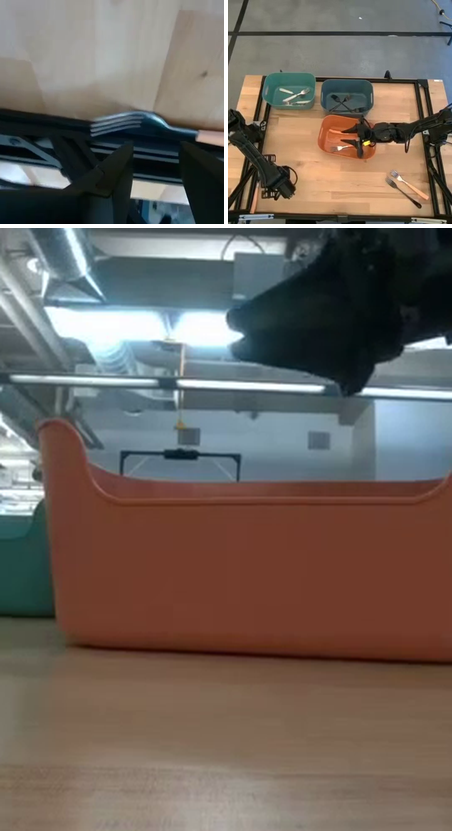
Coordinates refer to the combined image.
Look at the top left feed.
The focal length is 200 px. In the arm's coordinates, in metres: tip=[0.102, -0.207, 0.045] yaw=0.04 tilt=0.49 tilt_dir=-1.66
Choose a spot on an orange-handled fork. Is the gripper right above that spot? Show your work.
Orange-handled fork: pixel (197, 132)
Spot straight below the gripper: (156, 77)
Offset right in the image: about 0.043 m
Offset up in the image: about -0.056 m
Image right, in the arm's axes = (cos(yaw), sin(yaw)) = (cos(0.04), sin(0.04)) = (0.999, 0.040)
Image up, in the arm's axes = (-sin(yaw), cos(yaw)) = (-0.040, 0.999)
Move = offset right * image right + offset up * image up = 0.043 * (0.999, 0.040) + (-0.056) * (-0.040, 0.999) = (0.045, -0.054) m
Goal = tip + move = (0.102, -0.207) + (0.045, -0.054) = (0.147, -0.261) m
Length of the move = sqrt(0.045^2 + (-0.054)^2) = 0.070 m
Lined up (within 0.02 m)? 0.070 >= 0.02, so no
